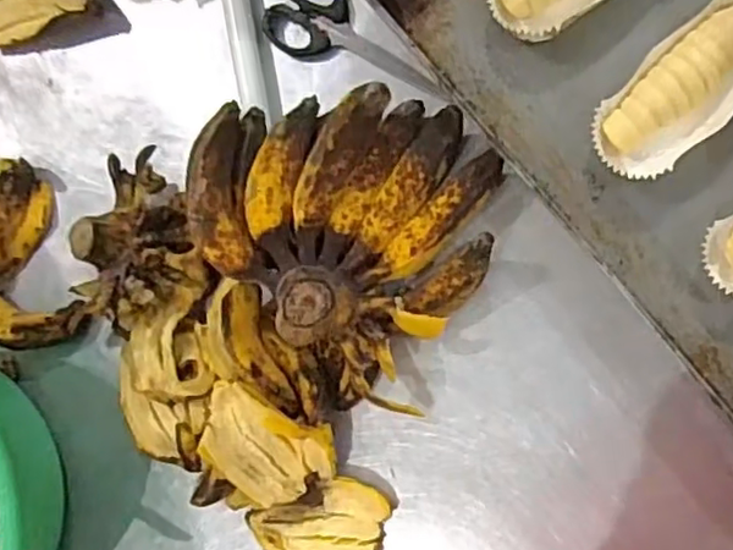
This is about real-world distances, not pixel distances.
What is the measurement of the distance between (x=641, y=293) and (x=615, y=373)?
5.9cm

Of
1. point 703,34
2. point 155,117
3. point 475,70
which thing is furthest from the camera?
point 155,117

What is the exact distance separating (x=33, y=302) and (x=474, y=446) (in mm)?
371

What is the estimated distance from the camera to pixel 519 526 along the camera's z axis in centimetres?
52.0

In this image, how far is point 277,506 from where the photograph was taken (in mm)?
544

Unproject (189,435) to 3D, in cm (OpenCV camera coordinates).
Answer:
(-12.9, 12.1, 57.1)

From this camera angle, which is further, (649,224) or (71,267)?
(71,267)

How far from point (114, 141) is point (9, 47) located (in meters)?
0.108

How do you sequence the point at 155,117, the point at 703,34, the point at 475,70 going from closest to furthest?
1. the point at 703,34
2. the point at 475,70
3. the point at 155,117

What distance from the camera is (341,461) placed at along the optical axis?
0.552m

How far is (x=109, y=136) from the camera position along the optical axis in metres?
0.630

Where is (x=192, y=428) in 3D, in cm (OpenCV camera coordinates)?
(-12.8, 11.6, 57.3)

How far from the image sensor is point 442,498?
1.758ft

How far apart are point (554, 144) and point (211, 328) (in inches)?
10.83

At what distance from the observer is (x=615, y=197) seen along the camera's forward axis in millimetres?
507

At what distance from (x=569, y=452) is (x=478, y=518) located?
3.30 inches

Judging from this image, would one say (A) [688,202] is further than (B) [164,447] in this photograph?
No

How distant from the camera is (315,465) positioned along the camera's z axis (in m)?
0.543

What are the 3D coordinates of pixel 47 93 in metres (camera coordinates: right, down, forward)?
(-0.248, -0.141, 0.638)

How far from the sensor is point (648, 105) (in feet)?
1.556

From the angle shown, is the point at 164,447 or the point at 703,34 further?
the point at 164,447

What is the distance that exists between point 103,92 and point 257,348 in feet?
0.836

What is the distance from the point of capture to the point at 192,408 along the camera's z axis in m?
0.573
